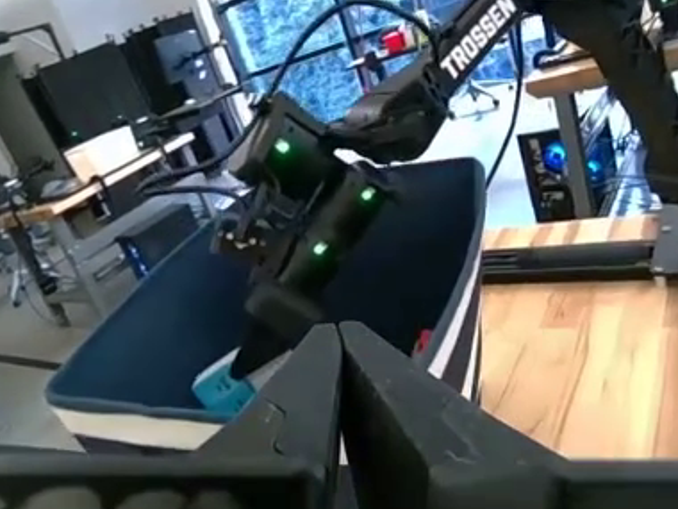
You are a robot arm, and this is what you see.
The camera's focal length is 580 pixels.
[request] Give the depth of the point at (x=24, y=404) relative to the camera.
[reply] Maybe 320.7 centimetres.
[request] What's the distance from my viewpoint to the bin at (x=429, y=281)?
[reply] 65.0 centimetres, roughly.
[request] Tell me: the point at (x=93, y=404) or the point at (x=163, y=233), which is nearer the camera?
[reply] It looks like the point at (x=93, y=404) is nearer.
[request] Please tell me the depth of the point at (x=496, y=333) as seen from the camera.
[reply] Maybe 78.4 centimetres.
